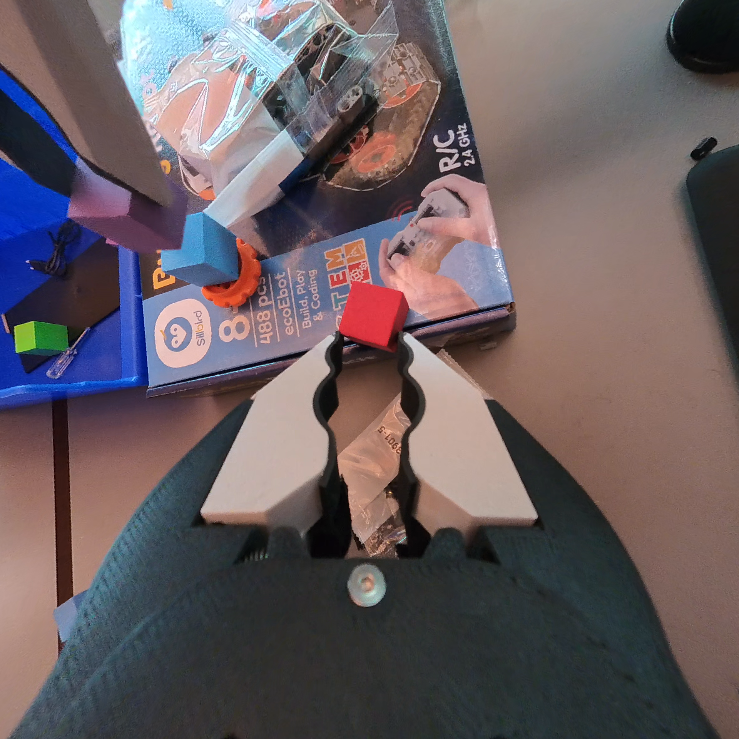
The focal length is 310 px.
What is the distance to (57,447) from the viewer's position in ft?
0.959

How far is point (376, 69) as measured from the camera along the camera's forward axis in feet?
0.525

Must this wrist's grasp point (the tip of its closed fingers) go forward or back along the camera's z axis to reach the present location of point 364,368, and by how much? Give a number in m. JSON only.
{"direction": "forward", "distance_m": 0.071}

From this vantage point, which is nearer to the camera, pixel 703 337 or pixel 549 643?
pixel 549 643

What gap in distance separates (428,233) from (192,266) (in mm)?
118

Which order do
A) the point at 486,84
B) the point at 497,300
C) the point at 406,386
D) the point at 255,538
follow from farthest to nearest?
1. the point at 486,84
2. the point at 497,300
3. the point at 406,386
4. the point at 255,538

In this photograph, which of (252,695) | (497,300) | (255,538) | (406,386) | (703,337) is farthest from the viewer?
(703,337)

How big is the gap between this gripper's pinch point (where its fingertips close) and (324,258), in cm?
5.7

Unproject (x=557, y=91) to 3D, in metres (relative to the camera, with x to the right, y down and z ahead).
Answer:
(0.124, -0.183, 0.204)

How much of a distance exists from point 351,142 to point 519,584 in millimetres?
206

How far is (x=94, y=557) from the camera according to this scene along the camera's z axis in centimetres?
27.0

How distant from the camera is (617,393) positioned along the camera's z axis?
18.1 cm

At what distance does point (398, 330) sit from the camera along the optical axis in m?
0.149

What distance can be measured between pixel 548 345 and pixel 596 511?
5.93 inches

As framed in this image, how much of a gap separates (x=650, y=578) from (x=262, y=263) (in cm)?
28.1

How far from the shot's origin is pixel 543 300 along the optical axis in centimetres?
19.6

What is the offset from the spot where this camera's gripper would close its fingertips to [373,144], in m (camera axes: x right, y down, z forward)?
(0.002, -0.108, 0.019)

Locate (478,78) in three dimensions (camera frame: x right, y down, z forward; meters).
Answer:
(0.077, -0.205, 0.218)

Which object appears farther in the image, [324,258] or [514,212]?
[514,212]

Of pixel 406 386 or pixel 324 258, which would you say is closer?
pixel 406 386

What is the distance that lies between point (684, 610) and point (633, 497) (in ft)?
0.196

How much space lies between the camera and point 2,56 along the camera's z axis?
6.9 centimetres

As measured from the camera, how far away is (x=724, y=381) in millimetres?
169

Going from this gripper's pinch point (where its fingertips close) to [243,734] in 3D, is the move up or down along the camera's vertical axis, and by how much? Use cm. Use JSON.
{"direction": "down", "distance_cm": 5.8}

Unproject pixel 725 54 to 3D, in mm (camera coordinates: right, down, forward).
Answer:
(203, -180, 176)

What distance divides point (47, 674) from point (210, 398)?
289mm

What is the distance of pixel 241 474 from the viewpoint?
71mm
